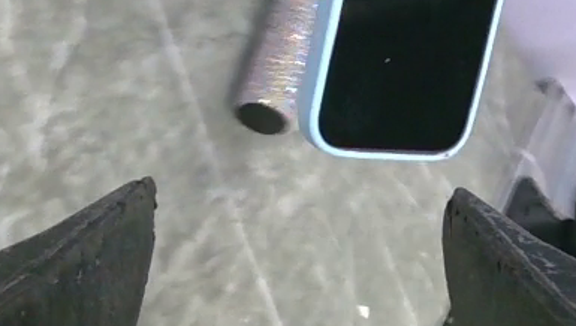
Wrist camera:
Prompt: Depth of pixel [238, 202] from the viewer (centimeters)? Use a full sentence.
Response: Pixel [238, 202] appears at a camera distance of 44.3 cm.

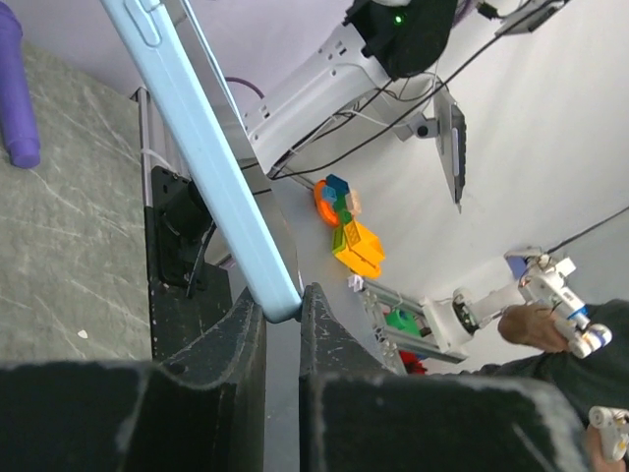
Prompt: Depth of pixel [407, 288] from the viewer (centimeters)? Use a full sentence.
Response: Pixel [407, 288] appears at a camera distance of 225.4 cm.

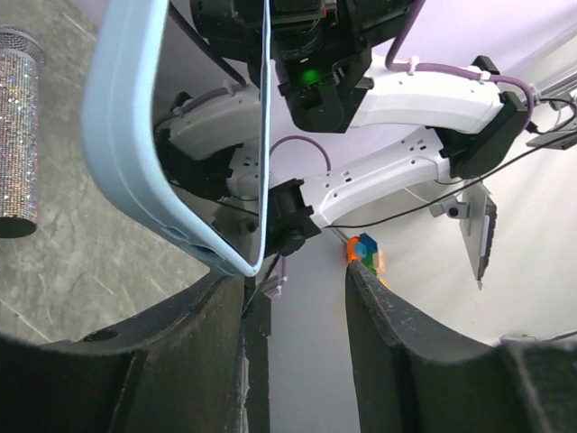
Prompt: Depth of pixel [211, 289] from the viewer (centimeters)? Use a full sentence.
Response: Pixel [211, 289] appears at a camera distance of 10.8 cm.

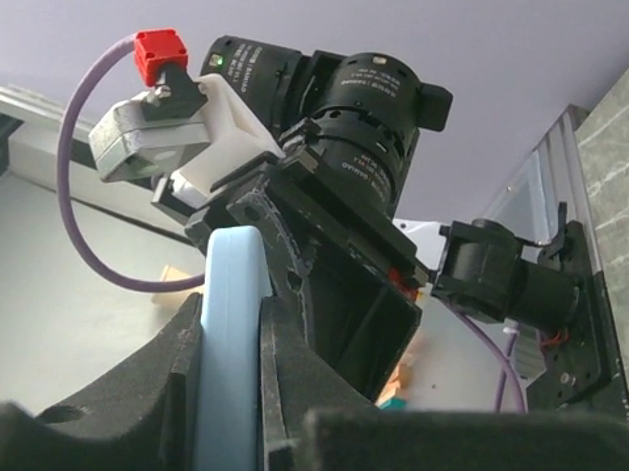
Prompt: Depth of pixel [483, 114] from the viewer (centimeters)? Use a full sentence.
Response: Pixel [483, 114] appears at a camera distance of 78.7 cm.

